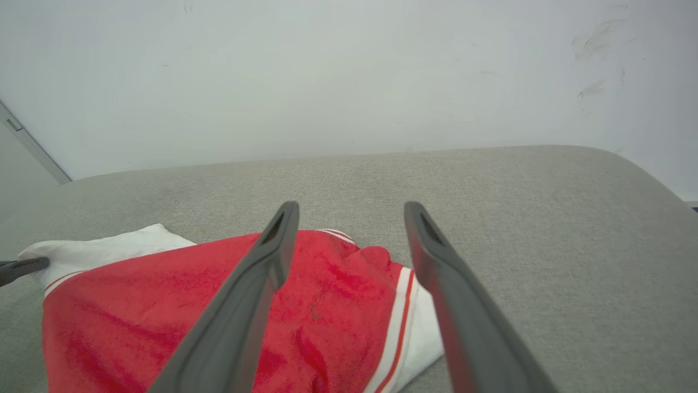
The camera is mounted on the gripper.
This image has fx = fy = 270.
In this image, the depth of the garment at pixel 163,305 is roughly 23.4 centimetres.
The surface at 155,330 is at a depth of 21.5 centimetres.
Seen from the camera, the surface at 527,121 lies at a depth of 55.5 centimetres.
The distance between the lens and the surface at 503,16 is 45.0 centimetres.
